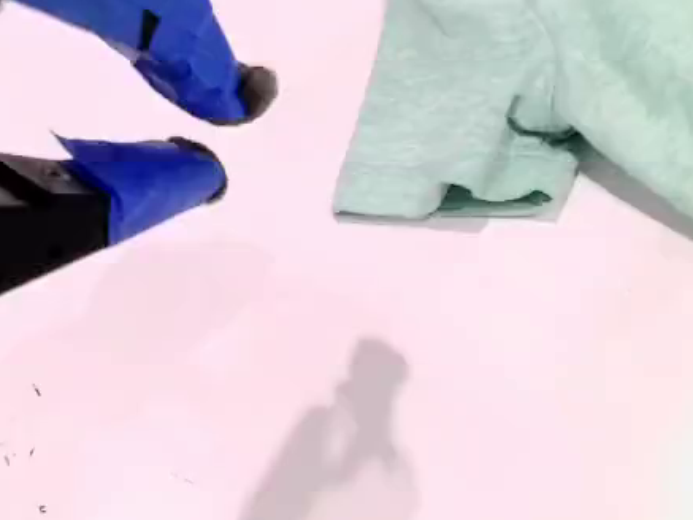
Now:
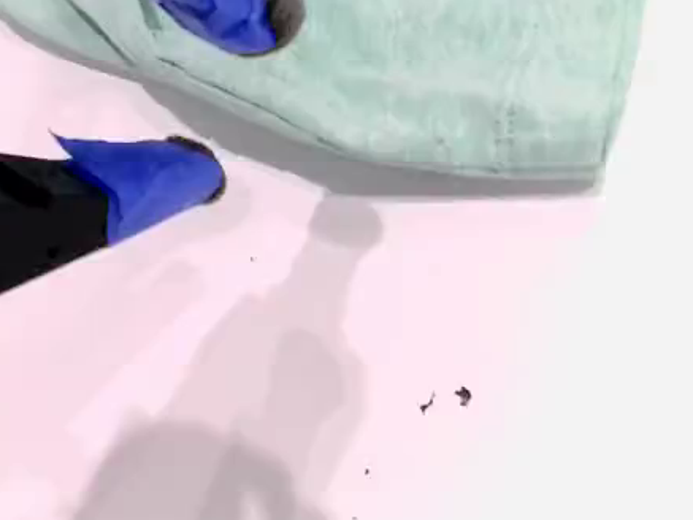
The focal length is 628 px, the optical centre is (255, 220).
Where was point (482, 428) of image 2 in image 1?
out of view
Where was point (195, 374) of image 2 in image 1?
out of view
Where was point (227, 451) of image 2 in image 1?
out of view
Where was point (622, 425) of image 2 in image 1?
out of view
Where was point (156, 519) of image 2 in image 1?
out of view
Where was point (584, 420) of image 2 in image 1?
out of view
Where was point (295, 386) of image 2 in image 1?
out of view
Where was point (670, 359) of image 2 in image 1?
out of view
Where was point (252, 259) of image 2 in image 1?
out of view
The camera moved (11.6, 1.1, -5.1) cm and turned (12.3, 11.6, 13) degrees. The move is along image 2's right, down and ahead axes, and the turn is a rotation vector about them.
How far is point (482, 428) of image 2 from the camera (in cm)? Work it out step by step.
Same point in image 1: out of view, so can't triangulate
Depth by eye ~ 10.9 cm
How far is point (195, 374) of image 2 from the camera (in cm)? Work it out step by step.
Same point in image 1: out of view, so can't triangulate
Depth by eye ~ 14.5 cm
